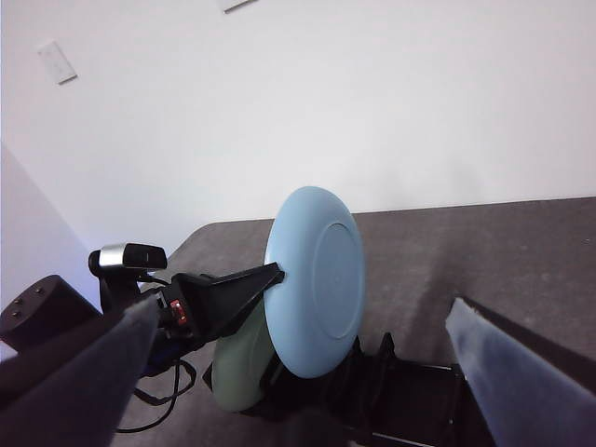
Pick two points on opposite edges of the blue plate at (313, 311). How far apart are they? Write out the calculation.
Real size ≈ 17.9 cm
Edge pixels: (314, 187), (314, 376)
Apparent size = 376 - 187 = 189 px
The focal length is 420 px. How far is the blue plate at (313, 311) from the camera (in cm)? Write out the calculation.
Distance = focal length × real size / apparent size = 420 × 17.9 / 189 = 39.8 cm
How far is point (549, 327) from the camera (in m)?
0.549
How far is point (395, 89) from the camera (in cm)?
76.4
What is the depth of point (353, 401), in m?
0.540
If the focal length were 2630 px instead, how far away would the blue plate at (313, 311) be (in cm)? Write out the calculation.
Distance = focal length × real size / apparent size = 2630 × 17.9 / 189 = 249.1 cm
